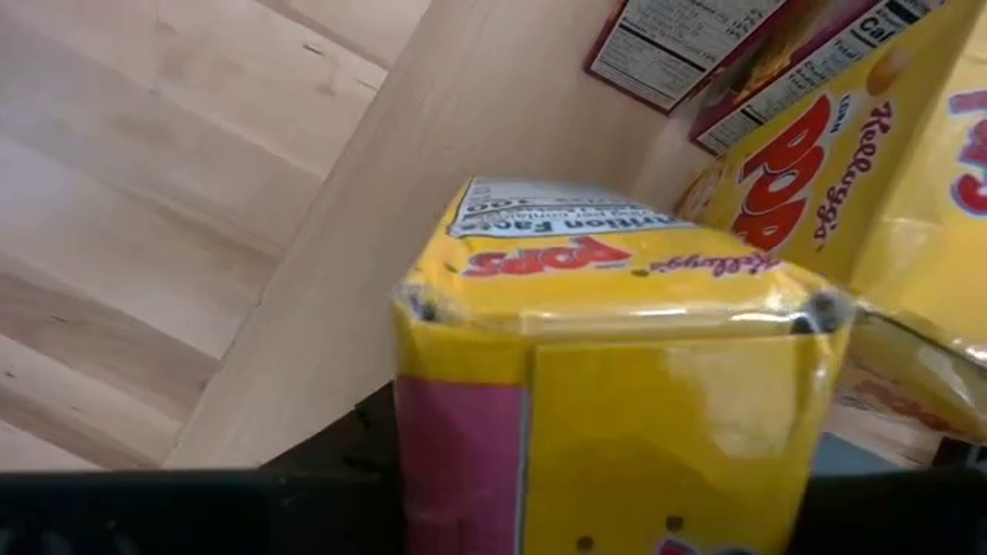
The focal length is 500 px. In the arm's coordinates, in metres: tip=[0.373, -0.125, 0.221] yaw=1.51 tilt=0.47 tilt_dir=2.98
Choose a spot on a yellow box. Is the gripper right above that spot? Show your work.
Yellow box: pixel (619, 384)
Going straight down, the gripper lands at: (550, 362)
Offset right in the picture ~ -0.002 m
Offset up in the picture ~ 0.002 m
Picture right, in the arm's axes = (cos(yaw), sin(yaw)) = (cos(1.51), sin(1.51)) = (0.061, 0.998)
Picture up, in the arm's axes = (-sin(yaw), cos(yaw)) = (-0.998, 0.061)
Move = offset right * picture right + offset up * picture up = -0.002 * (0.061, 0.998) + 0.002 * (-0.998, 0.061) = (-0.002, -0.002) m
Goal = tip + move = (0.373, -0.125) + (-0.002, -0.002) = (0.371, -0.127) m
Distance to move = sqrt((-0.002)**2 + (-0.002)**2) = 0.003 m
Lined up (within 0.02 m)? 0.003 < 0.02, so yes
